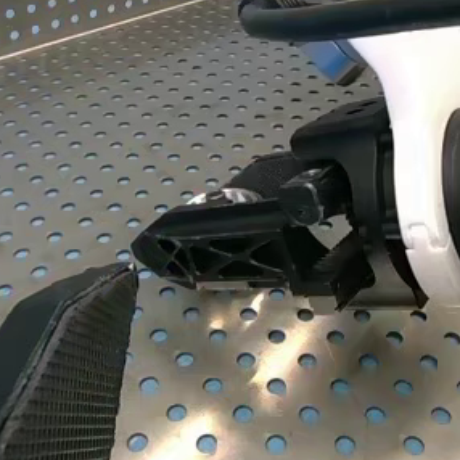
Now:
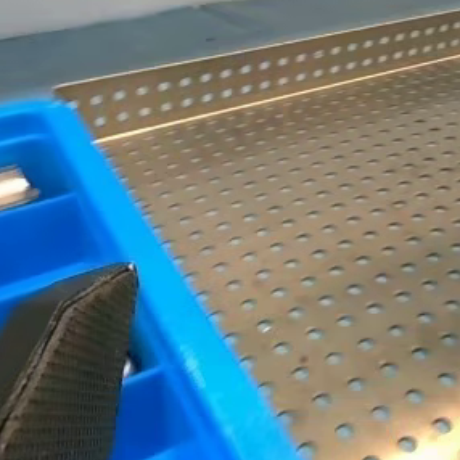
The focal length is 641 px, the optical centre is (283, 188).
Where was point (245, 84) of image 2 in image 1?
out of view
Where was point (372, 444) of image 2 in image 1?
hidden
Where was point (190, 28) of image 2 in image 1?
out of view
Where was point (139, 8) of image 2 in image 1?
out of view
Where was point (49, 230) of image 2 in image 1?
out of view
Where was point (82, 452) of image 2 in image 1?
on the gripper
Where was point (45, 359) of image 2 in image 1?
on the gripper
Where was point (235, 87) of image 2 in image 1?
out of view
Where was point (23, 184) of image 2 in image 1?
out of view
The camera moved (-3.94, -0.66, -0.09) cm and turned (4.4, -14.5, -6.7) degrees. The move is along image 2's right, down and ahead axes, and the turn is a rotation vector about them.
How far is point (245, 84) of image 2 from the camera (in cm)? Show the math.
In image 1: out of view, so can't triangulate
Depth ≈ 41.7 cm
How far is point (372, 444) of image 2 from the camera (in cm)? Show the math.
In image 1: hidden, so can't triangulate
Depth ≈ 20.6 cm
